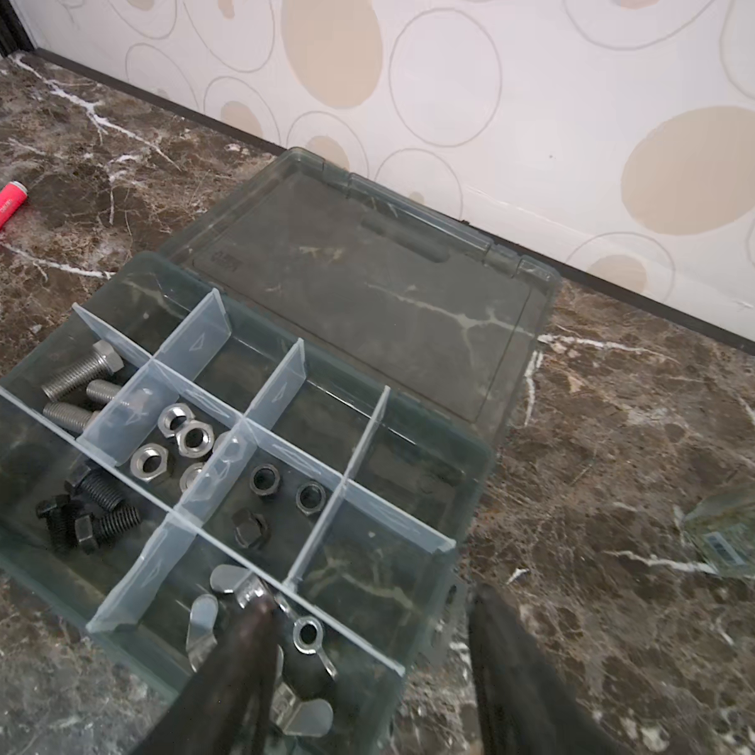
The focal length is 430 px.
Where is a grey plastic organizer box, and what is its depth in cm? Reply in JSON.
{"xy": [351, 344], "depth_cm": 35.8}
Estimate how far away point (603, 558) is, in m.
0.30
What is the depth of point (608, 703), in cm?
26.0
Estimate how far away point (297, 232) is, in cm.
41.1
